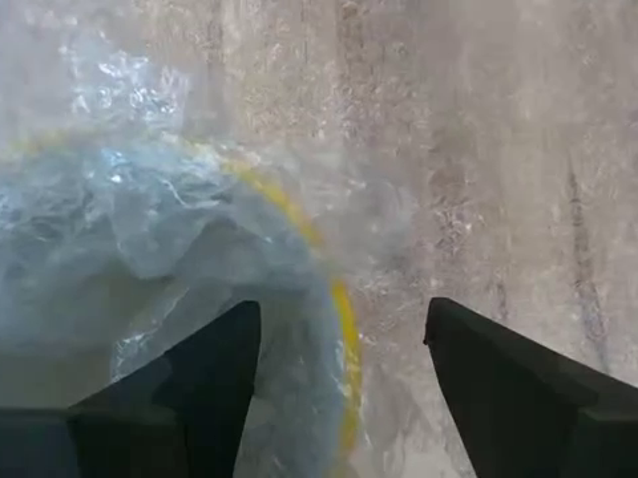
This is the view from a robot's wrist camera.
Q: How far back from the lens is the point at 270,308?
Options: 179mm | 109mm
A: 179mm
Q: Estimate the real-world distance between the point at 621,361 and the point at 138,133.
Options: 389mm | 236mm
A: 236mm
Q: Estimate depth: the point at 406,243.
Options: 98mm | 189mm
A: 189mm
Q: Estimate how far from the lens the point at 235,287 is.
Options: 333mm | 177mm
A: 177mm
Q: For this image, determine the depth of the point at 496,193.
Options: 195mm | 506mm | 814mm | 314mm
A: 195mm
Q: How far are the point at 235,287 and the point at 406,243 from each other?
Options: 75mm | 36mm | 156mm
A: 75mm
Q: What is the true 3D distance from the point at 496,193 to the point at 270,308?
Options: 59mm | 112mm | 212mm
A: 112mm
